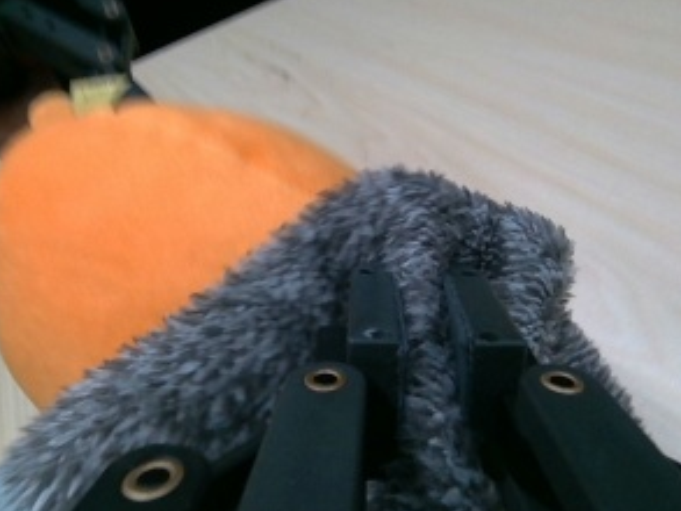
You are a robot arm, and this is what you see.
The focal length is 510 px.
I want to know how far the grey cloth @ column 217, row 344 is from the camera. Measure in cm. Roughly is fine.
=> approximately 9 centimeters
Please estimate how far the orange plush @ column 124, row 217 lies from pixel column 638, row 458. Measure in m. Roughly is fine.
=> approximately 0.12 meters
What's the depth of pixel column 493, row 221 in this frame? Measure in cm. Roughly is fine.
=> approximately 10 centimeters
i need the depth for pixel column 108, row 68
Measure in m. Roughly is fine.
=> approximately 0.18 meters
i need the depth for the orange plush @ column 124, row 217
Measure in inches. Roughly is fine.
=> approximately 5 inches
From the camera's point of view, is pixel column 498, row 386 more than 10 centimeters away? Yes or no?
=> no
